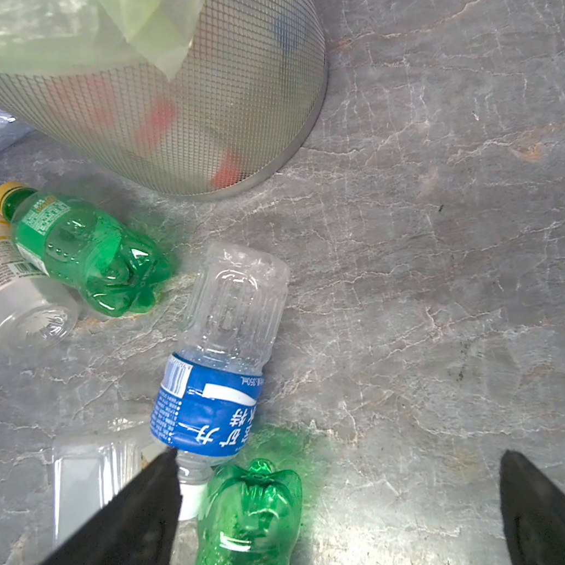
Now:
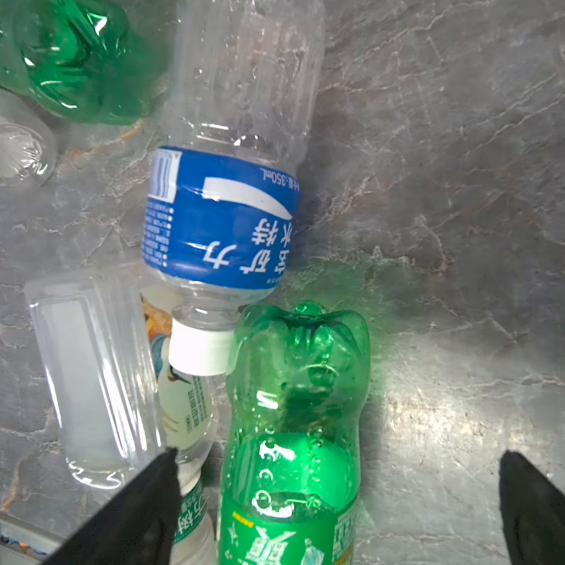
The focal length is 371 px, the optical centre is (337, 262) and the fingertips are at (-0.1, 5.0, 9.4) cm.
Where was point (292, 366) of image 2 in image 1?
[246, 512]
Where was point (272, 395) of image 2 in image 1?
[231, 538]
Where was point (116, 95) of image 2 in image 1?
[141, 297]
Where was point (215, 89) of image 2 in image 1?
[219, 330]
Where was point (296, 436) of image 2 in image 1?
out of view
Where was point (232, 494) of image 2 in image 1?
out of view
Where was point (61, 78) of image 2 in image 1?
[109, 293]
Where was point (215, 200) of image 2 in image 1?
[210, 398]
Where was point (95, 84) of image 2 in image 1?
[130, 293]
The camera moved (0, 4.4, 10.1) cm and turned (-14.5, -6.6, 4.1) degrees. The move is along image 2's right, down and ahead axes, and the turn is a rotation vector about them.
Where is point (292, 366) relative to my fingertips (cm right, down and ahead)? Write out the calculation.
In image 1: (246, 512)
Lens distortion: small, but non-square pixels can throw off triangulation
Depth ≈ 14.3 cm
Right of the camera ≈ -1.7 cm
Down from the camera ≈ 3.8 cm
Offset = (right, down, depth) - fingertips = (-1.7, 3.8, 14.3) - (-0.1, 5.0, 9.4) = (-1.6, -1.2, 4.9) cm
Between the fingers? no
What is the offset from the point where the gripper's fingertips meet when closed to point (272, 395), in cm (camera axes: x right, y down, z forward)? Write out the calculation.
In image 1: (231, 538)
Lens distortion: small, but non-square pixels can throw off triangulation
Depth ≈ 14.3 cm
Right of the camera ≈ -2.5 cm
Down from the camera ≈ 4.8 cm
Offset = (right, down, depth) - fingertips = (-2.5, 4.8, 14.3) - (-0.1, 5.0, 9.4) = (-2.4, -0.2, 4.9) cm
Between the fingers? no
